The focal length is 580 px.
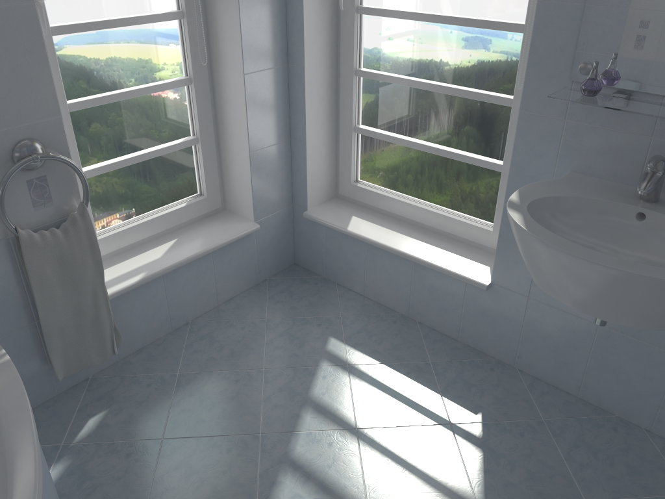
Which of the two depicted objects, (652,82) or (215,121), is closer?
(652,82)

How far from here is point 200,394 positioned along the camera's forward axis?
215 centimetres

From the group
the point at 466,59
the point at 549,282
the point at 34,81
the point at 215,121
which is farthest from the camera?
the point at 215,121

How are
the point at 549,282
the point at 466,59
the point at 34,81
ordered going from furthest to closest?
1. the point at 466,59
2. the point at 34,81
3. the point at 549,282

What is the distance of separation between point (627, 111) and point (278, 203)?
1603 millimetres

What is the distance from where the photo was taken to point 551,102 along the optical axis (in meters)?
1.80

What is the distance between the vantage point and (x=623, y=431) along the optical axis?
6.56ft

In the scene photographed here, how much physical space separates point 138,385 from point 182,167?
927 millimetres

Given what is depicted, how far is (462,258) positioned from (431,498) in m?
0.97

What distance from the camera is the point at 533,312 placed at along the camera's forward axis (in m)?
2.13

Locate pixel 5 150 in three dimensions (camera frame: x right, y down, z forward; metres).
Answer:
(-0.98, -0.30, 1.73)

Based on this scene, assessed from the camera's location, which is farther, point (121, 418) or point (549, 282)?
point (121, 418)

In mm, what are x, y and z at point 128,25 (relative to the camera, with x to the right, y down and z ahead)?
(-741, -815, 2097)

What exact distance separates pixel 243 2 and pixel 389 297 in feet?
4.48

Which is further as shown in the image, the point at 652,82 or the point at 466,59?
the point at 466,59

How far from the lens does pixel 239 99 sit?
7.85 feet

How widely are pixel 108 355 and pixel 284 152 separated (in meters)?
1.15

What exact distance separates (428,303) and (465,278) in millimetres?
276

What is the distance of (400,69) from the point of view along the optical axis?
2367mm

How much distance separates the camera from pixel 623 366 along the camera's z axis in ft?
6.48

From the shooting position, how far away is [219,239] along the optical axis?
2505 mm

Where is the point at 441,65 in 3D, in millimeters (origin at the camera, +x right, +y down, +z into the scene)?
(425, -715, 2237)

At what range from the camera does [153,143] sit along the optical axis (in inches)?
92.3
